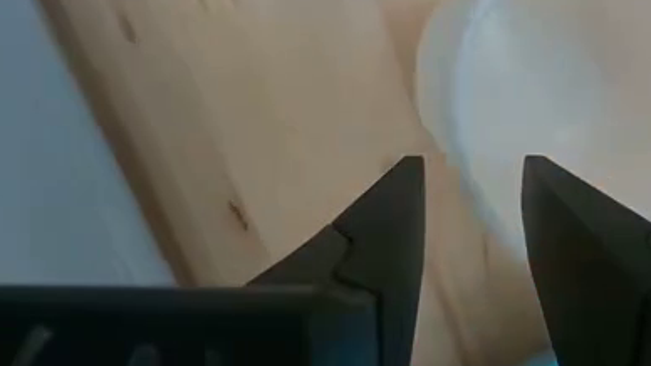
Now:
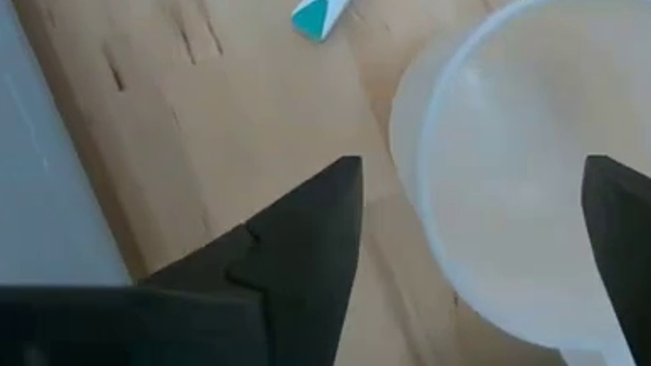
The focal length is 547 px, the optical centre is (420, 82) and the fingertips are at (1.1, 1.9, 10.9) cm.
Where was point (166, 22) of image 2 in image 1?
out of view
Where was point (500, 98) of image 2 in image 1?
[532, 40]
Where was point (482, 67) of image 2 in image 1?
[512, 8]
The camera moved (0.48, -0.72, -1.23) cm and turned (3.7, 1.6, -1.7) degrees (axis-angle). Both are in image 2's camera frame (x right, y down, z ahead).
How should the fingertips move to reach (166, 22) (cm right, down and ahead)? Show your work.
Match in image 1: out of view, so can't triangulate
Estimated depth ~ 20.5 cm
Right of the camera = (x - centre x) * depth / focal length = (166 - 420) * 20.5 / 547 = -9.5 cm
Down from the camera = (y - centre y) * depth / focal length = (22 - 82) * 20.5 / 547 = -2.2 cm
From the fingertips = (right, down, depth) - fingertips = (-9.5, -2.2, 20.5) - (1.1, 1.9, 10.9) = (-10.6, -4.1, 9.6) cm
Is that point where the fingertips would close? no
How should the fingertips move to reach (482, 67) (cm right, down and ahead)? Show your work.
Match in image 1: (512, 8)
Lens distortion: small
With the camera's turn undone = (512, 8) rotated by (-3.7, -1.6, 1.7) degrees = (497, 46)
Shift in y = 46 - 67 = -21 px
Pixels from centre = 46 - 82 = -36 px
Depth = (focal length * move down - pixels from centre * move ahead) / shift = (547 * (-0.72) - (-36) * (-1.23)) / (-21) = (-393.84 - 44.28) / (-21) = -438.12 / (-21) = 20.9 cm
Right of the camera = (x - centre x) * depth / focal length = (482 - 420) * 20.9 / 547 = 2.4 cm
Down from the camera = (y - centre y) * depth / focal length = (67 - 82) * 20.9 / 547 = -0.6 cm
From the fingertips = (right, down, depth) - fingertips = (2.4, -0.6, 20.9) - (1.1, 1.9, 10.9) = (1.3, -2.5, 10.0) cm
Is that point where the fingertips would close? no
